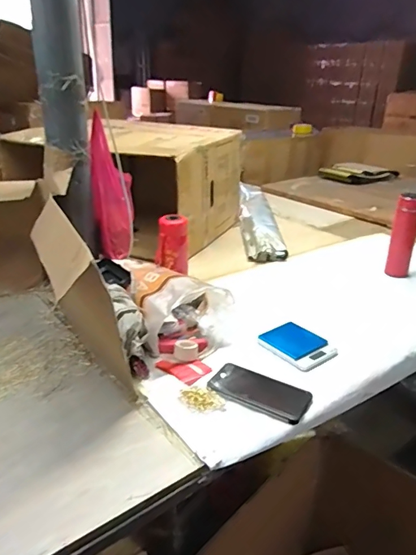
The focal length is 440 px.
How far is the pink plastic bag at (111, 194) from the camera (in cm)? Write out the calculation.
Edges: (96, 111), (106, 257)
Actual size ≈ 32.2 cm
Size in pixels = √((106 - 96)² + (257 - 111)²) = 146 px
Depth = focal length × actual size / size in pixels = 440 × 32.2 / 146 = 97.0 cm
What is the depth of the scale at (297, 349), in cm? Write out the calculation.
Edges: (257, 338), (337, 354)
Actual size ≈ 15.9 cm
Size in pixels = √((337 - 257)² + (354 - 338)²) = 82 px
Depth = focal length × actual size / size in pixels = 440 × 15.9 / 82 = 85.3 cm
